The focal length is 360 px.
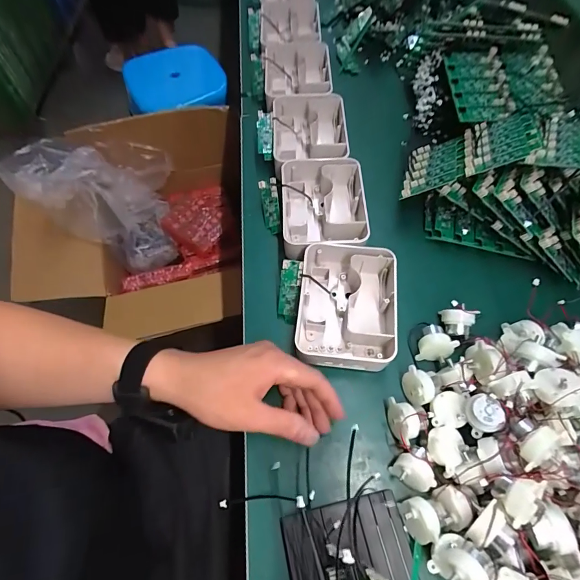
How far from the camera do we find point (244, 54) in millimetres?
604

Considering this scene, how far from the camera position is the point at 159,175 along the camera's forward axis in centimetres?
93.7

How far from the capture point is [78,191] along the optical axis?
832 millimetres

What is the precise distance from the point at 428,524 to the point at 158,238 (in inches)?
36.12

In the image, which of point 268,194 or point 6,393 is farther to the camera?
point 268,194

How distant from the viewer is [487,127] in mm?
442

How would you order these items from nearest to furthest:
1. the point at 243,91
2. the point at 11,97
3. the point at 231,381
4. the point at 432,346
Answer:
the point at 231,381, the point at 432,346, the point at 243,91, the point at 11,97

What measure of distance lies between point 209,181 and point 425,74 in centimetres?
66.3

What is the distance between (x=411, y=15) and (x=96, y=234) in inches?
30.64

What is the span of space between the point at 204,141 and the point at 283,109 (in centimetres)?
47.8

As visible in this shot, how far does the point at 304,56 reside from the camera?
55.2cm

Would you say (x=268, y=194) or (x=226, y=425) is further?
(x=268, y=194)

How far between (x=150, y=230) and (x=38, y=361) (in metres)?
0.78

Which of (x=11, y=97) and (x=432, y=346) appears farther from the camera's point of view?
(x=11, y=97)

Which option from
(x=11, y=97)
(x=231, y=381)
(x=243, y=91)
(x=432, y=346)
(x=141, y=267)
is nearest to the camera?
(x=231, y=381)

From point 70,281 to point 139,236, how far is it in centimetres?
27.9

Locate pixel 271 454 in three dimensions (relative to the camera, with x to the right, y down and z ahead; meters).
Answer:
(-0.017, 0.155, 0.342)

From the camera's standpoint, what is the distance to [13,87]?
131.8cm

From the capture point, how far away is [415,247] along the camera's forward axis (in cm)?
44.4

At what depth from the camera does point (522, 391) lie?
0.30 meters

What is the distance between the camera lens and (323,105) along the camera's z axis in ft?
1.67

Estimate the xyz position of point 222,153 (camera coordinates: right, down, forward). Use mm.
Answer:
(-181, -364, 966)

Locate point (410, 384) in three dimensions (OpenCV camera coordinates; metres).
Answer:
(0.115, 0.090, 0.347)
